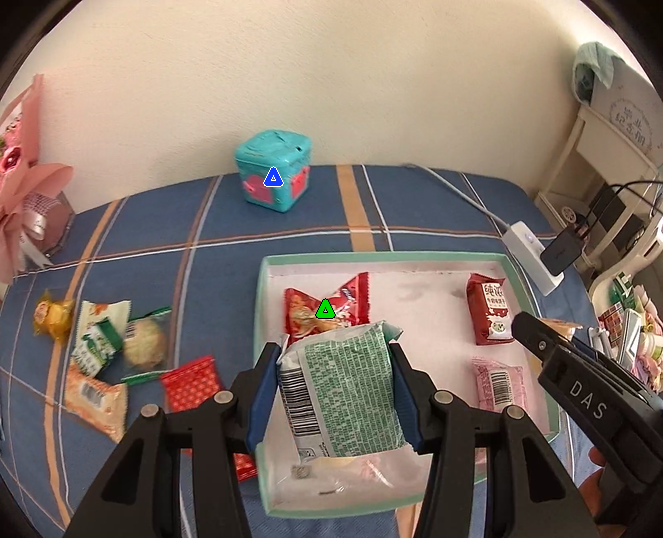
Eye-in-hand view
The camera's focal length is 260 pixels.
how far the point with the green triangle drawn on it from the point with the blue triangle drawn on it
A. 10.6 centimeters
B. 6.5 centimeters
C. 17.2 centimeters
C.
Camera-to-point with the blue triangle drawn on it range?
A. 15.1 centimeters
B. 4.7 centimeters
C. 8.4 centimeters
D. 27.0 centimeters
D.
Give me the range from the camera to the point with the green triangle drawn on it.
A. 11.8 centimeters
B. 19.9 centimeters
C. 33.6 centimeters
B.
